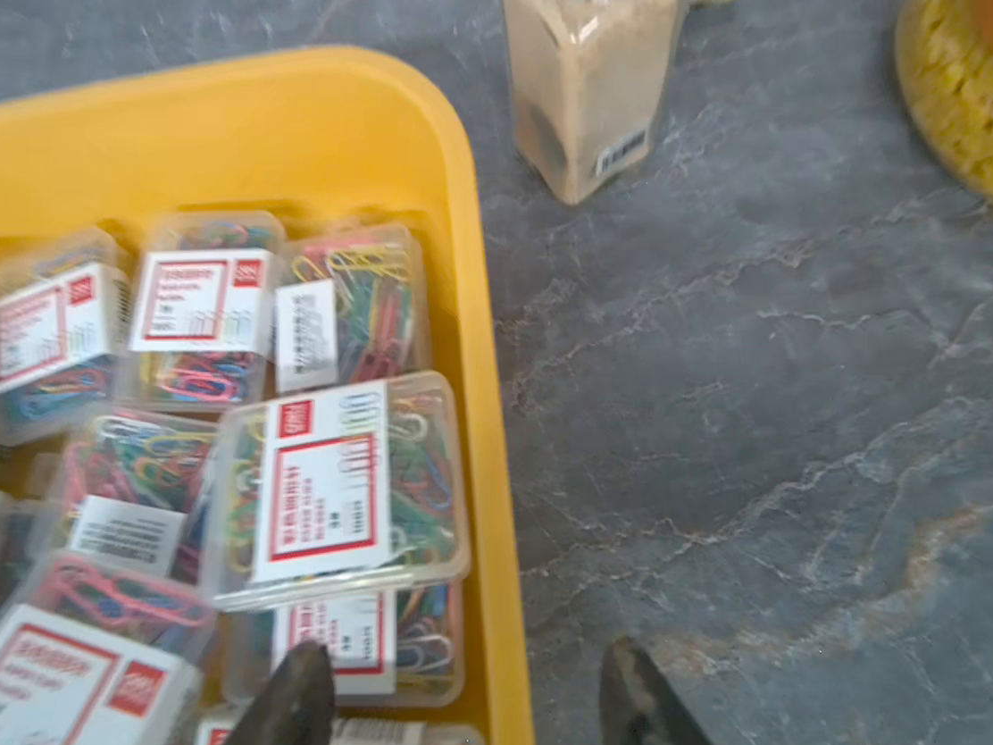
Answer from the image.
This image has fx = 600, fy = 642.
**does the gripper need to shift right to line up with the shallow yellow plastic tray near (319, 137)**
no

**Measured only along the gripper's pointing direction, how far away from the fingertips is the shallow yellow plastic tray near (319, 137)? Use centimeters. Digits only.**
14.9

**In the gripper's own coordinates, how far up or down is the shallow yellow plastic tray near (319, 137) from its approach axis? Use centimeters. Digits only. Positive means up.**
5.0

